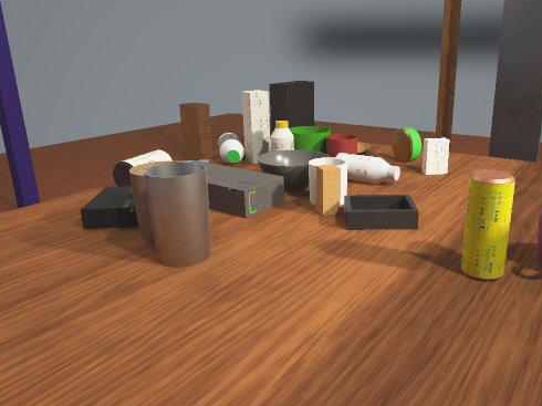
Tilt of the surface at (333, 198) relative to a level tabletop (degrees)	90
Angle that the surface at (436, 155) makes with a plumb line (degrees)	0
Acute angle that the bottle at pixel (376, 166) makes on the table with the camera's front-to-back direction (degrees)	51
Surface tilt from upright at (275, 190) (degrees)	0
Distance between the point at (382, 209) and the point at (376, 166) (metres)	0.174
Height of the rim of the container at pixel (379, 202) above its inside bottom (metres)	0.023
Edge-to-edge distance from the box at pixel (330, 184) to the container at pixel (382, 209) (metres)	0.007
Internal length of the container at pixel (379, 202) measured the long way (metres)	0.098
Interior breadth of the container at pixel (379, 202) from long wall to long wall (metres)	0.071
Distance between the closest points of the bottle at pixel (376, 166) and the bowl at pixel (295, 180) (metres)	0.026
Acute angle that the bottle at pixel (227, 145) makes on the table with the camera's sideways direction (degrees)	82
